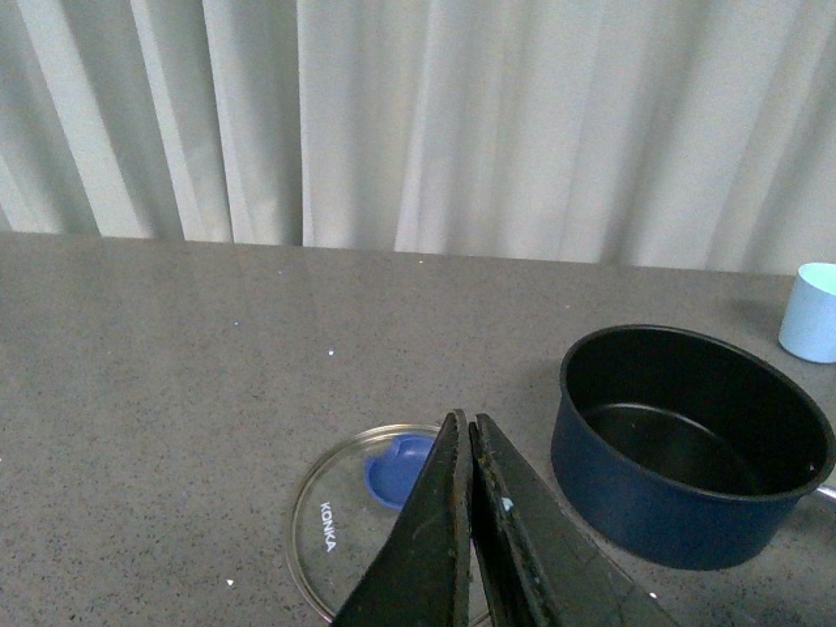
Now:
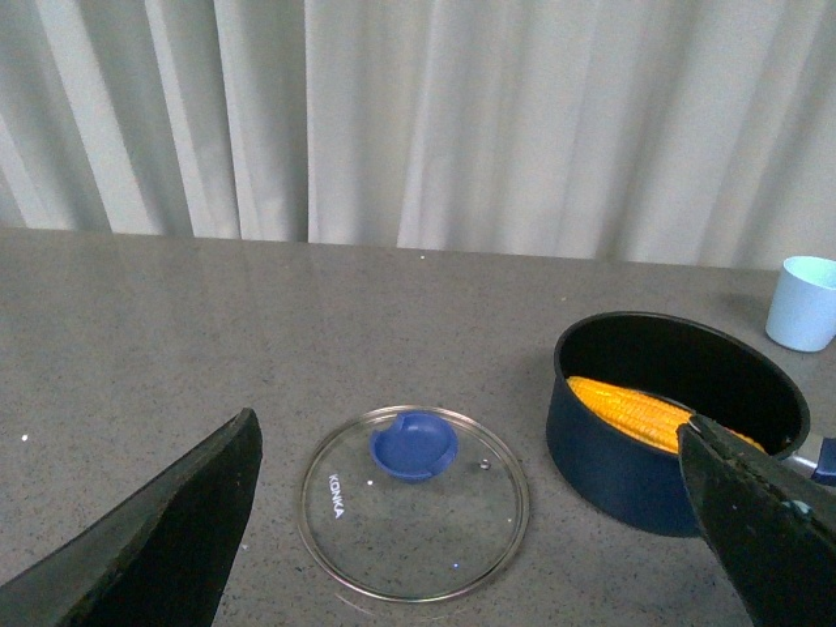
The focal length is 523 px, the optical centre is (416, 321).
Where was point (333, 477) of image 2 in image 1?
[325, 505]
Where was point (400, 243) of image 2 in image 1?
[398, 247]
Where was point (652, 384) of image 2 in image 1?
[662, 400]
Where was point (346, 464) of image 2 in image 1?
[340, 489]
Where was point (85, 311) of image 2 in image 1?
[69, 320]
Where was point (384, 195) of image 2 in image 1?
[381, 197]
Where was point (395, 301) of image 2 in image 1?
[392, 309]
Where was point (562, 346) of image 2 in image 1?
[569, 363]
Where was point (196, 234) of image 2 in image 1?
[187, 237]
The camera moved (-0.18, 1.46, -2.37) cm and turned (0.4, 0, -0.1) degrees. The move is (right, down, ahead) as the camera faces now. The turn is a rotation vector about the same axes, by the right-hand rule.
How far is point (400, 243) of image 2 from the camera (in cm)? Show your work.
Match in image 1: (398, 247)
Lens distortion: small
With the camera's turn undone = (398, 247) rotated by (-0.4, 0, 0.1) degrees = (398, 251)
Shift in y = 251 - 243 = 8 px, too small to triangulate
Depth by eye ≈ 74.6 cm
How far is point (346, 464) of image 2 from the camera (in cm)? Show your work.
Match in image 1: (340, 489)
Lens distortion: small
With the camera's turn undone = (340, 489) rotated by (-0.4, 0, 0.1) degrees = (340, 493)
Shift in y = 493 - 464 = 29 px
Pixels from centre = 493 - 321 = 172 px
Depth = (focal length * move down - pixels from centre * move ahead) / shift = (523 * 1.46 - 172 * (-2.37)) / 29 = (763.58 - (-407.64)) / 29 = 1171.22 / 29 = 40.4 cm
